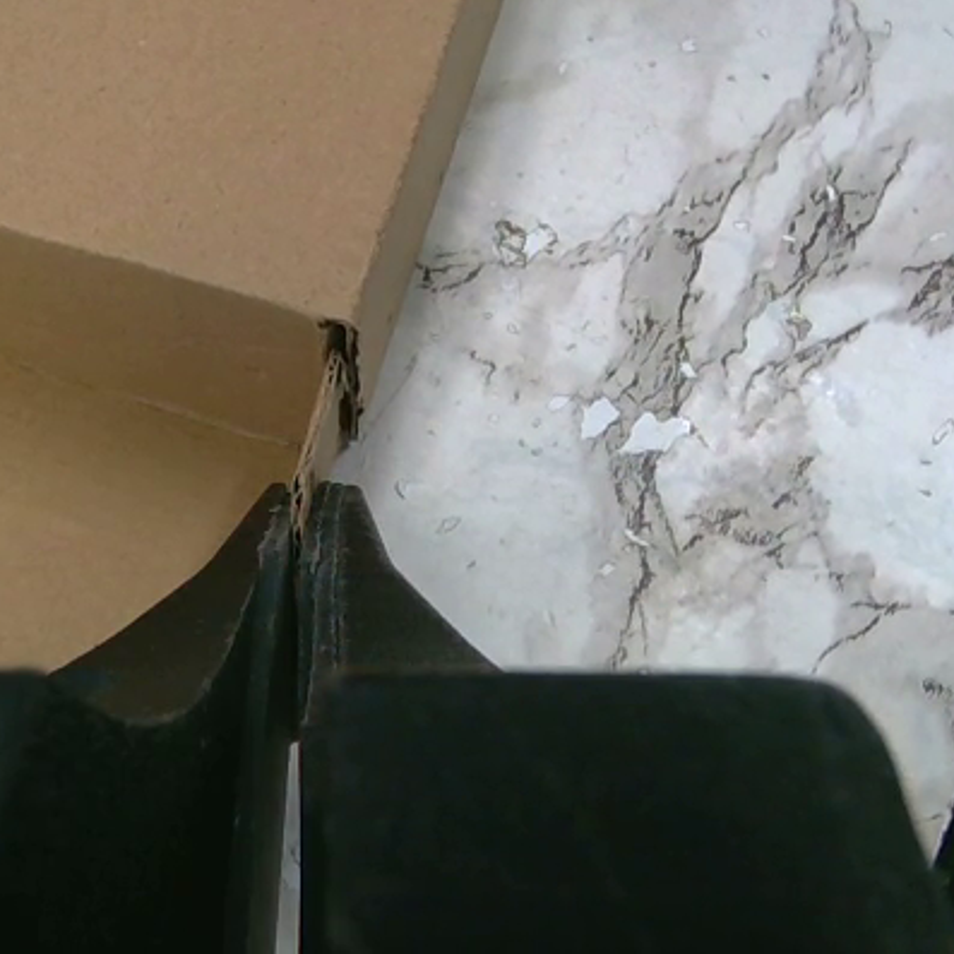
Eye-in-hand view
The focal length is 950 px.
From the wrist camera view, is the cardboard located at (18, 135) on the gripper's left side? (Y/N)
Y
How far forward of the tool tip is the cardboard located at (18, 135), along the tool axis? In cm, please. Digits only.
2.6
